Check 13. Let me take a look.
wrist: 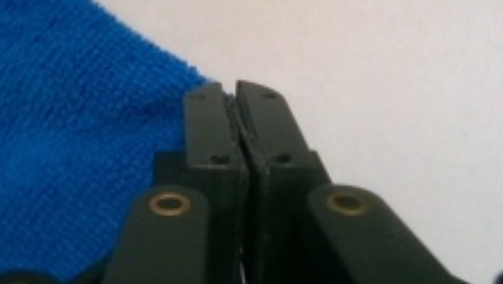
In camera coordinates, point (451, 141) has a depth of 17.4 centimetres.
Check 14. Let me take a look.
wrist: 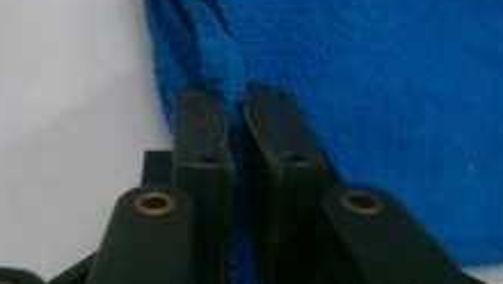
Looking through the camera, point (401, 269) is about 6.1 centimetres away.
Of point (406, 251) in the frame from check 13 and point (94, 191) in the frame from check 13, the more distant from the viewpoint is point (94, 191) in the frame from check 13.
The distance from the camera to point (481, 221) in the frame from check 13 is 16.5 centimetres.
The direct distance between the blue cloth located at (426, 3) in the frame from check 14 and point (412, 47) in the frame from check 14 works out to 1.6 centimetres.
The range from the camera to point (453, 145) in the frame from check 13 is 17.4 centimetres.
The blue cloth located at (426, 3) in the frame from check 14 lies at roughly 13.1 centimetres from the camera.
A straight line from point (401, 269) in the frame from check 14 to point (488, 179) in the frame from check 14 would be 6.4 centimetres long.
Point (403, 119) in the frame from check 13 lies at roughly 17.2 centimetres from the camera.
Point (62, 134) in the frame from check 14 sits 11.3 centimetres from the camera.
